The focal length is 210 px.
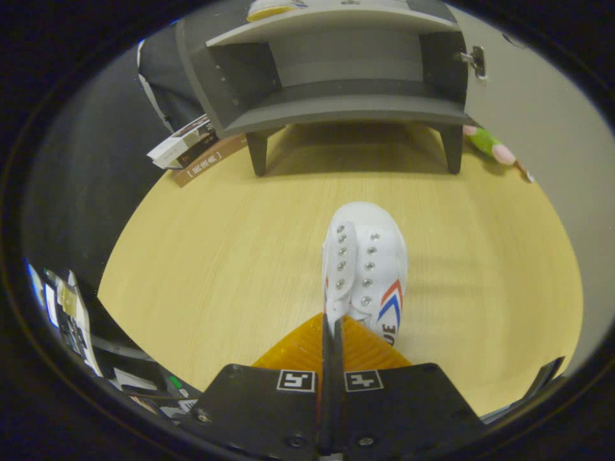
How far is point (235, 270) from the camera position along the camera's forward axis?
254 millimetres

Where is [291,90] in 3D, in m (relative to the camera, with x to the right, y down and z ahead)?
(-0.046, -0.359, 0.356)

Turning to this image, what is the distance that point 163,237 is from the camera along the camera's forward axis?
0.338 m

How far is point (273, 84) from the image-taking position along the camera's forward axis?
0.365 metres

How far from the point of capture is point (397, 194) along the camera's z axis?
279 millimetres

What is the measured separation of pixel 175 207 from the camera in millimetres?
393

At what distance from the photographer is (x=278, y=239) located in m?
0.272

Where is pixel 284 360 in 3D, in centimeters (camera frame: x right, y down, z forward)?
(-1.4, 7.8, 8.7)

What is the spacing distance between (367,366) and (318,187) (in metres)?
0.293

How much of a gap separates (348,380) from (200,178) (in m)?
0.518

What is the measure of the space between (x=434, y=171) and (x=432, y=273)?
0.218m

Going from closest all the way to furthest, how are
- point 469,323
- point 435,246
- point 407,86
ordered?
point 469,323, point 435,246, point 407,86

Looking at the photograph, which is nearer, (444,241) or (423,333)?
(423,333)

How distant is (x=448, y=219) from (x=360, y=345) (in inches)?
9.02

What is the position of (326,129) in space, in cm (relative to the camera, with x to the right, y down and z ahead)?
(4.1, -29.4, 46.1)

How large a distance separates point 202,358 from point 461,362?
0.947 ft

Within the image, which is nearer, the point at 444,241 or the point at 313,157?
the point at 444,241

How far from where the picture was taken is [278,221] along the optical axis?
0.964 feet

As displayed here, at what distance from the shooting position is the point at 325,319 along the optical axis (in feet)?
0.442

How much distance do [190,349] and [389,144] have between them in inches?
20.78

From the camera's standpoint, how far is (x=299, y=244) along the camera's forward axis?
0.259 meters

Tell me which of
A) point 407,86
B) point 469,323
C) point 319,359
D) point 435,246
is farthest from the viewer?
point 407,86
